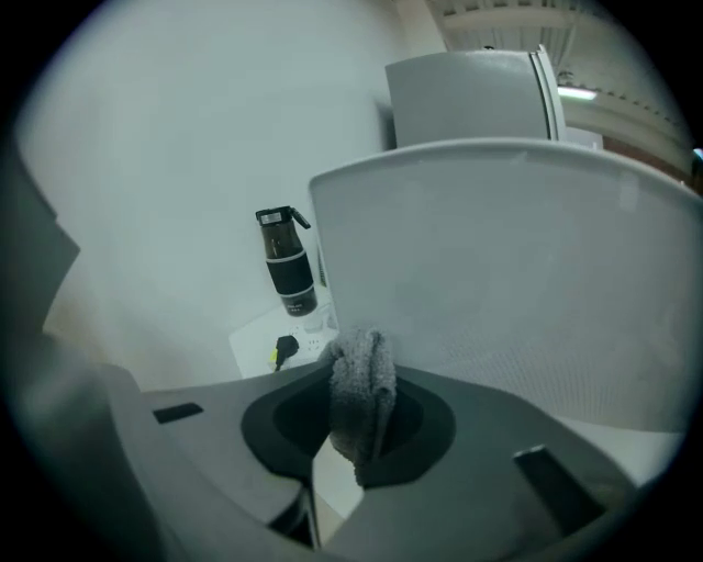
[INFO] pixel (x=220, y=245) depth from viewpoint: 29.7 centimetres
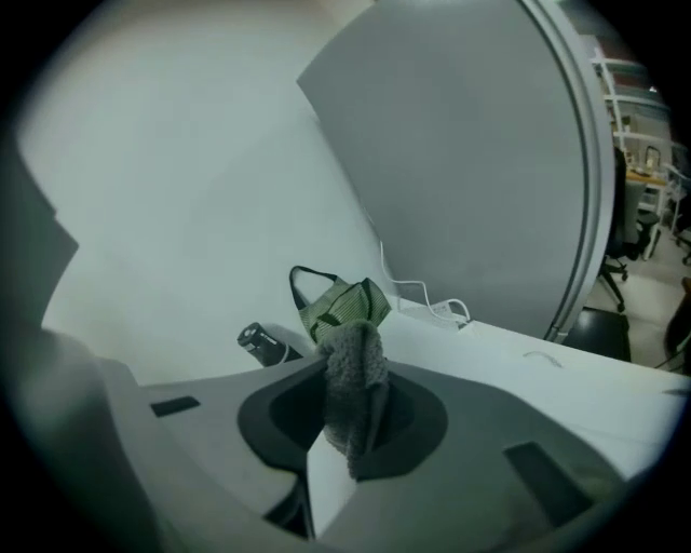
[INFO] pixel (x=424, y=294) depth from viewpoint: 48.6 centimetres
